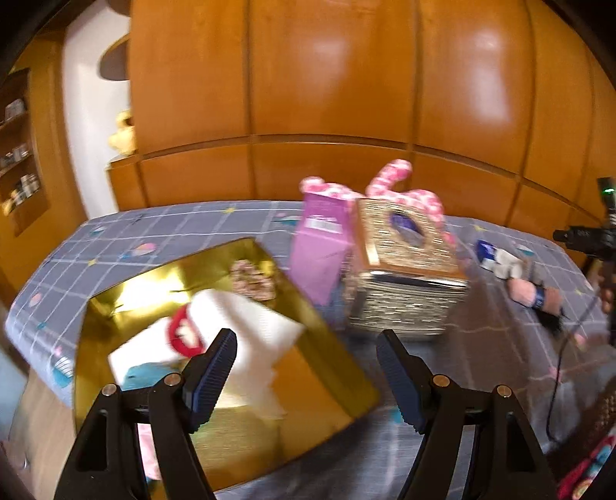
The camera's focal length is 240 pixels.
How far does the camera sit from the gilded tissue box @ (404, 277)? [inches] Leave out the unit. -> 7.6
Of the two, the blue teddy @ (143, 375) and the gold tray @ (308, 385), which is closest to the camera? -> blue teddy
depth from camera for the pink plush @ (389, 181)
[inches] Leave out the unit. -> 14.4
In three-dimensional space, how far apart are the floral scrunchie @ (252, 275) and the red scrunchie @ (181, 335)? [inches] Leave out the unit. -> 5.5
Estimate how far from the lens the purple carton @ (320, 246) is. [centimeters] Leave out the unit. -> 25.0
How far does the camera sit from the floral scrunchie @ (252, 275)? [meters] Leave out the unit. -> 0.320
